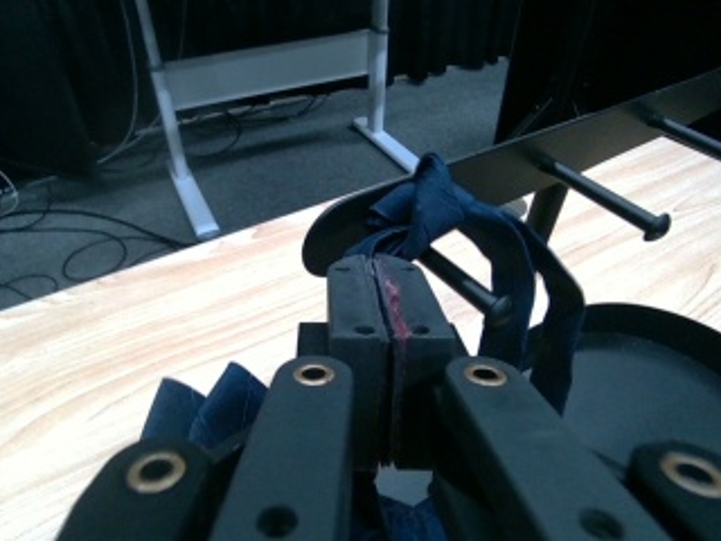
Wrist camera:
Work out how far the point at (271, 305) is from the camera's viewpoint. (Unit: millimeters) Approximately 368 millimeters.
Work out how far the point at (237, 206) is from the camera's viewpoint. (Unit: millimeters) Approximately 1527 millimeters.
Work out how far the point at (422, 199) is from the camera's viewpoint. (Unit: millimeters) Approximately 110 millimeters.
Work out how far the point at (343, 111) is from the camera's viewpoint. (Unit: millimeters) Approximately 2039 millimeters.
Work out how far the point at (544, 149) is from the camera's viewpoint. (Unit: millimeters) Approximately 160 millimeters.
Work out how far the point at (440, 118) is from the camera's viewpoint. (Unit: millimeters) Approximately 2072 millimeters.
